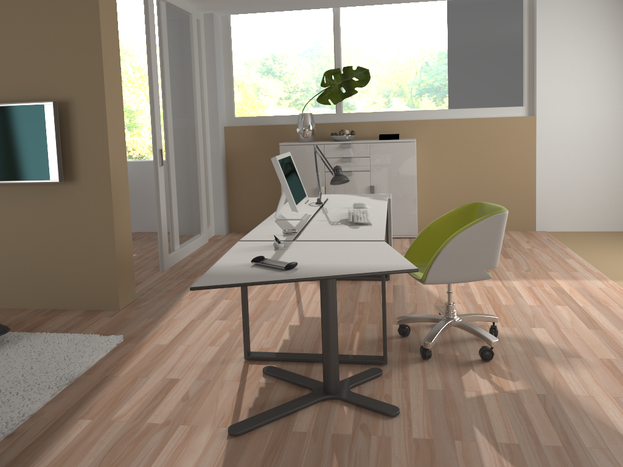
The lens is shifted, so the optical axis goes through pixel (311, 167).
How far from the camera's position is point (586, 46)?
5.82m

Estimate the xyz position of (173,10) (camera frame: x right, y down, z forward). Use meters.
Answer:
(-1.37, -1.56, 5.33)

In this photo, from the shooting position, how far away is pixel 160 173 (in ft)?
16.1

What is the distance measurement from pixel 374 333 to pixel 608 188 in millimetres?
3951

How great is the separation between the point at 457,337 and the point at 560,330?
25.5 inches

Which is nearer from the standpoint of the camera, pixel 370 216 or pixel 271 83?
pixel 370 216

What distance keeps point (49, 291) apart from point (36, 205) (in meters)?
0.66

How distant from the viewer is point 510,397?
99.9 inches

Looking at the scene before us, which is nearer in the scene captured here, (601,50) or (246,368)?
(246,368)

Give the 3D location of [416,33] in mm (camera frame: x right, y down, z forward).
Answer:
(1213, -1551, 6186)

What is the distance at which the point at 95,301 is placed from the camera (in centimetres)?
396

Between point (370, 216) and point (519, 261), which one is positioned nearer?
point (370, 216)

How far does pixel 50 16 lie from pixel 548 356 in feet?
12.8

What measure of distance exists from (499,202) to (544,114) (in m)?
1.09

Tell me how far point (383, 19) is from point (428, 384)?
14.9ft

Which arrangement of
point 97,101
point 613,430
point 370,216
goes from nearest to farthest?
1. point 613,430
2. point 370,216
3. point 97,101

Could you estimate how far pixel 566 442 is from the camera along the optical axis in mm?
2181

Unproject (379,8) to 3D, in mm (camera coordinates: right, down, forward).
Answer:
(795, -1850, 6221)

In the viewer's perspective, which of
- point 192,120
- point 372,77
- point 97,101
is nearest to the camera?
point 97,101

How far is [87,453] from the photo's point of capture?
2.22 meters

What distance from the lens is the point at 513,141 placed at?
6.03 meters

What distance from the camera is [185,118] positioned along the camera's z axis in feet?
18.3

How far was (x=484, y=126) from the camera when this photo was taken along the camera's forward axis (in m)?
6.06
